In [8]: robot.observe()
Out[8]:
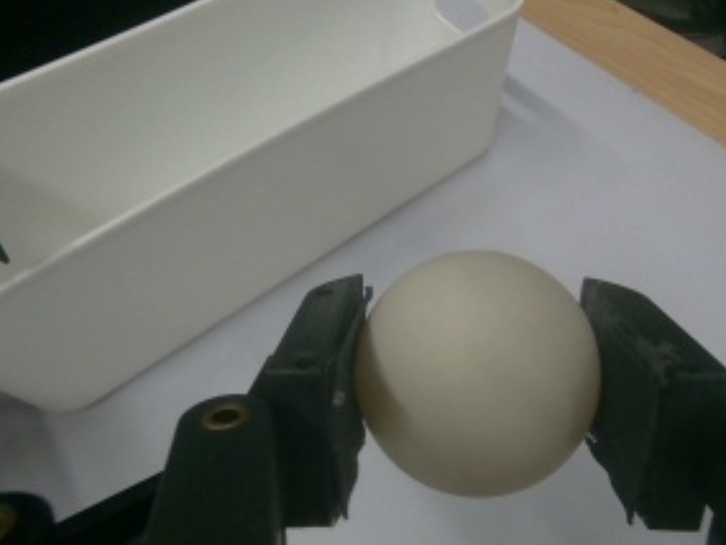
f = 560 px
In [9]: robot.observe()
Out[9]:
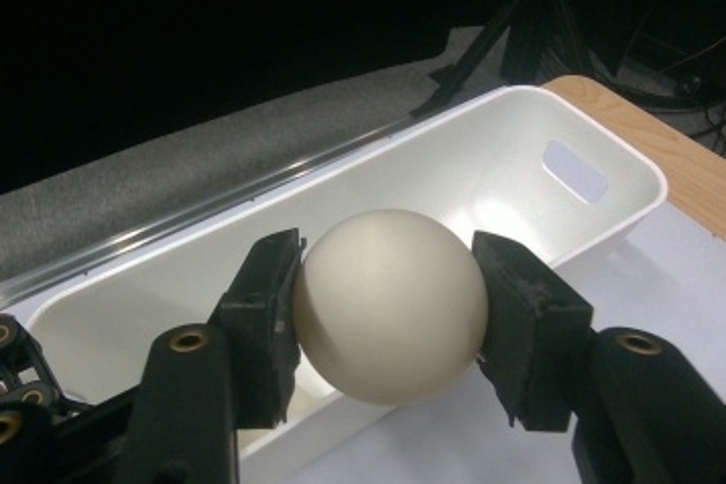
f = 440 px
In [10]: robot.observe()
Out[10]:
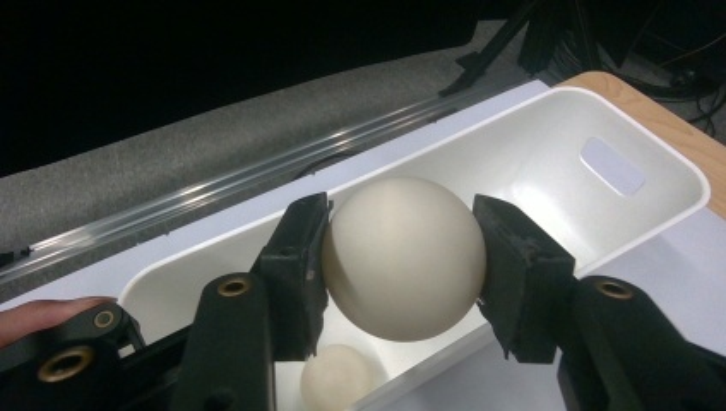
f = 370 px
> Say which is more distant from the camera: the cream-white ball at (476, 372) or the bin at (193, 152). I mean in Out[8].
the bin
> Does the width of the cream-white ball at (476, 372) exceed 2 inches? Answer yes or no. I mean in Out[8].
no
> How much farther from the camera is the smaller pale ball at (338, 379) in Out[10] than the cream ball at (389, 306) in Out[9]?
5.7 inches
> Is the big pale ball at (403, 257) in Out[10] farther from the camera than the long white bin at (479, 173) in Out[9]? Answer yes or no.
no
